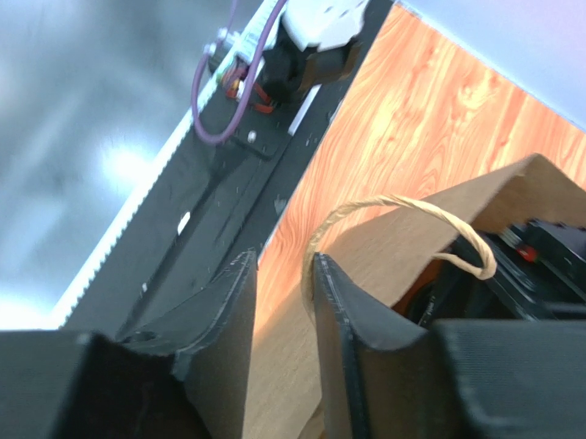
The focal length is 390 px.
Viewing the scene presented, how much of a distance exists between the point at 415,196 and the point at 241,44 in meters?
0.320

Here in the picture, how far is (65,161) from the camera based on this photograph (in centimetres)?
44.2

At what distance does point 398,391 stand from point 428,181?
0.565 metres

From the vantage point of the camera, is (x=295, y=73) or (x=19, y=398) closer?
(x=19, y=398)

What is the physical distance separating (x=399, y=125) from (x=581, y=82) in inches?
13.60

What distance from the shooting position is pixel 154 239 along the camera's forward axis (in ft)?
1.485

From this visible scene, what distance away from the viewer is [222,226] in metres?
0.479

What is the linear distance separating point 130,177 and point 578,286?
1.420 feet

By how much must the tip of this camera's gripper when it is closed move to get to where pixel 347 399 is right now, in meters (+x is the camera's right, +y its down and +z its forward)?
(0.013, 0.012, -0.086)

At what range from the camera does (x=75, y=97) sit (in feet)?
1.504

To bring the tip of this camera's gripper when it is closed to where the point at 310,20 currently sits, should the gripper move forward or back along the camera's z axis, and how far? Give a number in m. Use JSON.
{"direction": "forward", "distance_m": 0.209}

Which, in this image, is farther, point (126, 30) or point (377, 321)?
point (126, 30)

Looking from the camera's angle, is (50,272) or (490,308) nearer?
(490,308)

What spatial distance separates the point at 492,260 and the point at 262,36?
0.335m

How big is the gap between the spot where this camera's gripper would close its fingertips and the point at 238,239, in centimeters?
34.2

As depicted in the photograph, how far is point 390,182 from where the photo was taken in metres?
0.557

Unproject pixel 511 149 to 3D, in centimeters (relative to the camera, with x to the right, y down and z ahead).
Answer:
(34.8, -11.2, 63.1)

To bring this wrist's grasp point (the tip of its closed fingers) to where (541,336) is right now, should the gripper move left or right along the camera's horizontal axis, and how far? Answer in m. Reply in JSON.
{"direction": "right", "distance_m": 0.025}

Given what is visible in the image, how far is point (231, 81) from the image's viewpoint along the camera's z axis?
0.509 m

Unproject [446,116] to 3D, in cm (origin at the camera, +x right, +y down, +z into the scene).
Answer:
(23.6, -15.8, 60.7)

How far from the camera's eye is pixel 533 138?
0.648 m

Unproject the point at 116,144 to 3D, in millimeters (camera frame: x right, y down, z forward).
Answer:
(-210, -90, 461)

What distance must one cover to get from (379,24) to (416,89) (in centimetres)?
11.7

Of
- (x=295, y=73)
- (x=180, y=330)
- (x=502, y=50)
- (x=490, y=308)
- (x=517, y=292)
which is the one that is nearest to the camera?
(x=180, y=330)

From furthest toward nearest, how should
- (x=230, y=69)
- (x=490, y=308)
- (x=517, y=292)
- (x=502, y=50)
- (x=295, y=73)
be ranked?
1. (x=502, y=50)
2. (x=230, y=69)
3. (x=295, y=73)
4. (x=490, y=308)
5. (x=517, y=292)

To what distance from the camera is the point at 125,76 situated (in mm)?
480

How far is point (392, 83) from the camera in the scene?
1.944 ft
